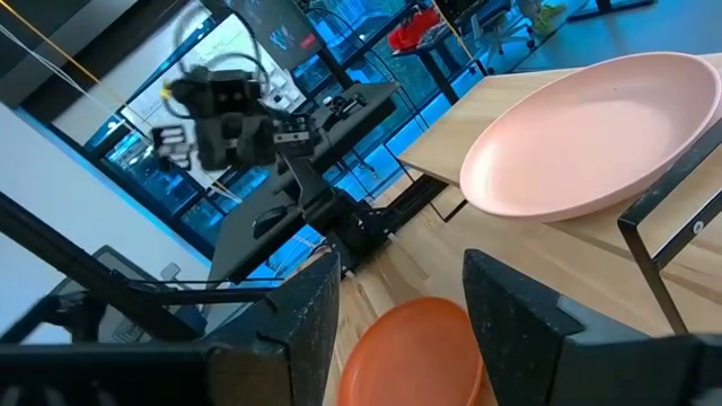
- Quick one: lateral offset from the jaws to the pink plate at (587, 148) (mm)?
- 168 mm to the right
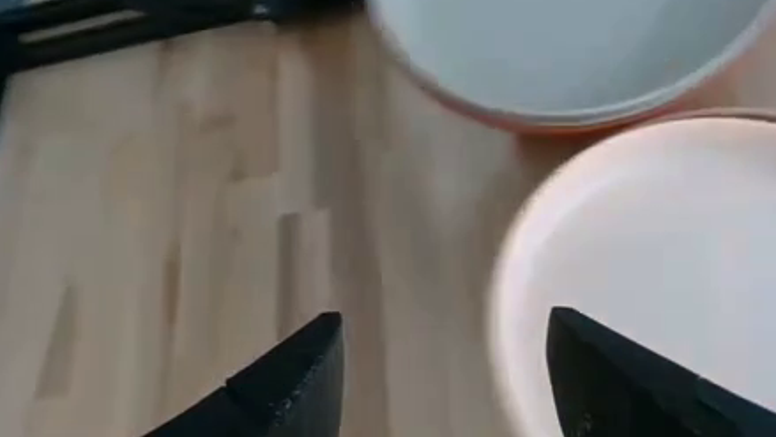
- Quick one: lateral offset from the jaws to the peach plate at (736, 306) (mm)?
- 130 mm to the right
